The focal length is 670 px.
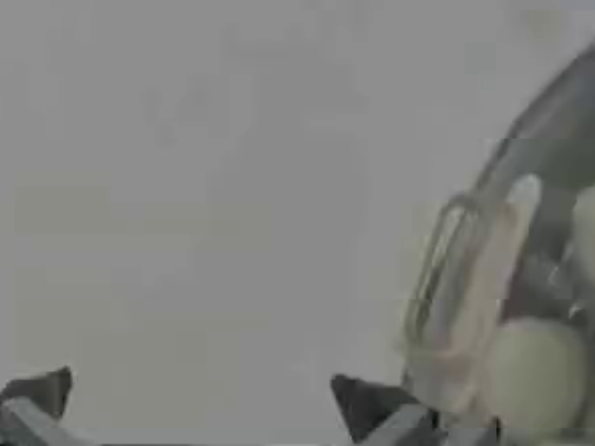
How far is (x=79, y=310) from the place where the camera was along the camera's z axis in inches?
24.07

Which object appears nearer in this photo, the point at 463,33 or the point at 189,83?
the point at 189,83

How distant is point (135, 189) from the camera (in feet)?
2.053

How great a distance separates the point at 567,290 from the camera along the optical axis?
16.54 inches

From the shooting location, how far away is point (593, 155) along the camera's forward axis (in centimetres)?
40.1

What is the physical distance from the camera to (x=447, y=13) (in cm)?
69.3

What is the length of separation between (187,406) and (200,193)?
0.670 feet

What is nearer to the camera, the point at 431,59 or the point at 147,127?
the point at 147,127

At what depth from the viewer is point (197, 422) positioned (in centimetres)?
62.3

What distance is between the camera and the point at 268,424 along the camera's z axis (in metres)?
0.636

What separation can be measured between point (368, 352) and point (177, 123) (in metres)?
0.288

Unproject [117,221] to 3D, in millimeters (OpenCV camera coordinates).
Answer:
(-174, -1, 622)

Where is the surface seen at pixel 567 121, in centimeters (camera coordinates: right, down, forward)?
(14.9, -5.7, 40.7)

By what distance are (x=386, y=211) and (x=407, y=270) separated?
0.060 metres

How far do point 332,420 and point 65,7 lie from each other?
476 mm

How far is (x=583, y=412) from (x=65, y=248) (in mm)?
437

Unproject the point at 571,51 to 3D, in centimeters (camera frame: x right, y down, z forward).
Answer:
(26.5, -17.0, 71.5)

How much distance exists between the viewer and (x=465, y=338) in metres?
0.450

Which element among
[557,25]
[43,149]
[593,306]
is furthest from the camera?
[557,25]

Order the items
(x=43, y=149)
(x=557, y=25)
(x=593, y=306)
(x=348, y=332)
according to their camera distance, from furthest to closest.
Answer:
(x=557, y=25) > (x=348, y=332) > (x=43, y=149) > (x=593, y=306)

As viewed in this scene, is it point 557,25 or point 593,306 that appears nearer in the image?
point 593,306

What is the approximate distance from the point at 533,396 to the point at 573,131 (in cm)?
15.2

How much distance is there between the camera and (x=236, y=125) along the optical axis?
64.9 cm
